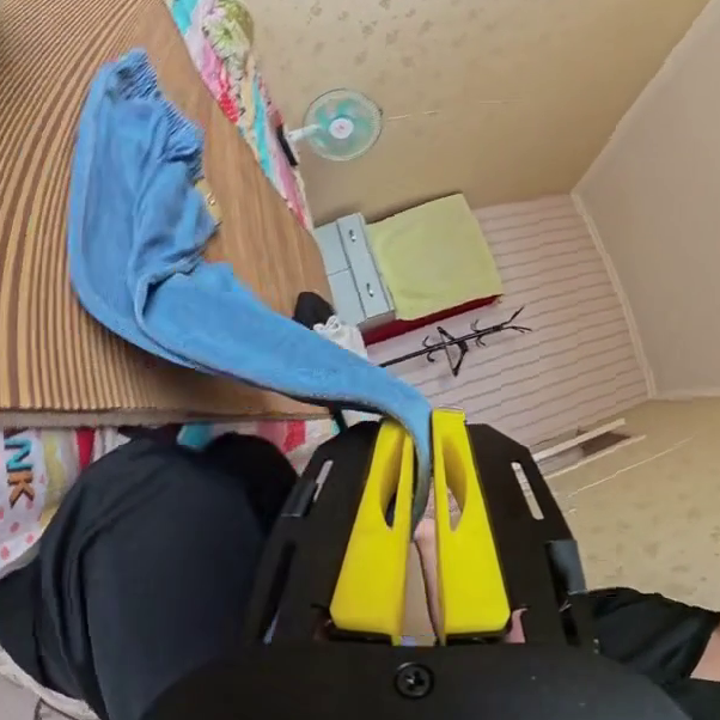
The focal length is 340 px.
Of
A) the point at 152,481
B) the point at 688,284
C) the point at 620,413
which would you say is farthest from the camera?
the point at 620,413

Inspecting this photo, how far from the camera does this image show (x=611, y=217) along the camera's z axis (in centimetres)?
283.9

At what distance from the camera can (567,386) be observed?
3.07 m

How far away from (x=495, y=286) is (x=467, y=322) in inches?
18.95

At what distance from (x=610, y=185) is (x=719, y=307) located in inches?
66.68

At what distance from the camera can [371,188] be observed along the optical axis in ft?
9.12

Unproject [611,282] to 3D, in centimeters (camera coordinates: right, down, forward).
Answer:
(280.0, -101.7, 313.3)

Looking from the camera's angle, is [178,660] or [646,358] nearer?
[178,660]

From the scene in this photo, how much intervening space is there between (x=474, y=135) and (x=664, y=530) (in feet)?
9.65

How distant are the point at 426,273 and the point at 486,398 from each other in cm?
136.3

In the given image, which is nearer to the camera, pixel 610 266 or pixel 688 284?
pixel 688 284

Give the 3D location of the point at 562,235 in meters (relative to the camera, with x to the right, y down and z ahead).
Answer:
(2.203, -1.523, 3.280)

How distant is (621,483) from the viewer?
4.918 feet

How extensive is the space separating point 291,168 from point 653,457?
2859mm

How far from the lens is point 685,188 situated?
1.70m

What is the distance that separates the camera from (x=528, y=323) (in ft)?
10.52

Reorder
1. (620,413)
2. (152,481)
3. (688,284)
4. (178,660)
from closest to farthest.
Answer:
(178,660) < (152,481) < (688,284) < (620,413)

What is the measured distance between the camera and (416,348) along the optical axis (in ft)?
10.91

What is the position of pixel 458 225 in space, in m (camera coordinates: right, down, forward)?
(0.886, -1.315, 3.043)

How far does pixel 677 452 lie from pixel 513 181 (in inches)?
115.78

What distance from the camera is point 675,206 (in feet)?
6.21

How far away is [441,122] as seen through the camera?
2.14 meters

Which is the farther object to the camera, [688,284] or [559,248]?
[559,248]
